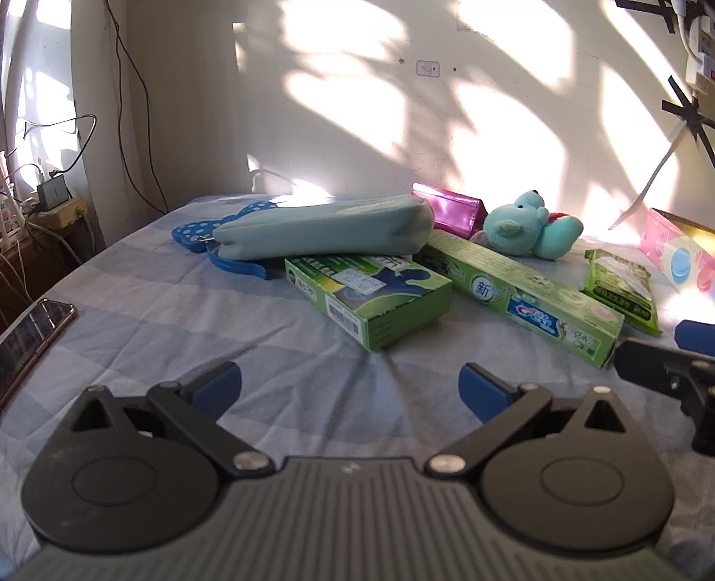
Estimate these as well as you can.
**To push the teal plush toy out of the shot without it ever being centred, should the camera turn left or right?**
left

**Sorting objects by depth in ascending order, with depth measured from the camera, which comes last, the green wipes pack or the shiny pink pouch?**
the shiny pink pouch

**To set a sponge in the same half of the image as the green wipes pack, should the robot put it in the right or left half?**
right

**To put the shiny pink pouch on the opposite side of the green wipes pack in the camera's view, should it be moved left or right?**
right

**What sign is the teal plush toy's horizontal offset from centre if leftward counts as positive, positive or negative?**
negative

